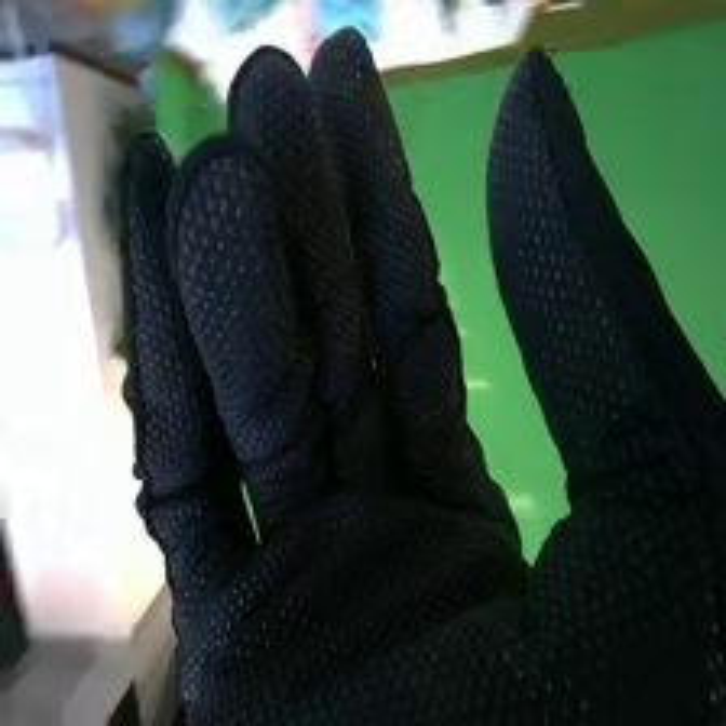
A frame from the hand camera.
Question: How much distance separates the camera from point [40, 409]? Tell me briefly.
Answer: The depth of point [40, 409] is 2.30 meters.

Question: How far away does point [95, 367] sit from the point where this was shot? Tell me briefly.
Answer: Point [95, 367] appears at a camera distance of 2.27 meters.

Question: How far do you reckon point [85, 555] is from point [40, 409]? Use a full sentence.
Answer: The segment joining point [85, 555] and point [40, 409] has a length of 0.60 meters.

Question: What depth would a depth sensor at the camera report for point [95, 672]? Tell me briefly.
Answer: Judging by eye, point [95, 672] is 2.55 meters from the camera.

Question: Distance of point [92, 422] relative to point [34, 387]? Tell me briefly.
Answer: The distance of point [34, 387] from point [92, 422] is about 0.38 meters.

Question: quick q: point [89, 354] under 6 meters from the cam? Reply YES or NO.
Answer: YES.

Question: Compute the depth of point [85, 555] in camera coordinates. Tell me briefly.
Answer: Point [85, 555] lies at roughly 2.41 meters from the camera.

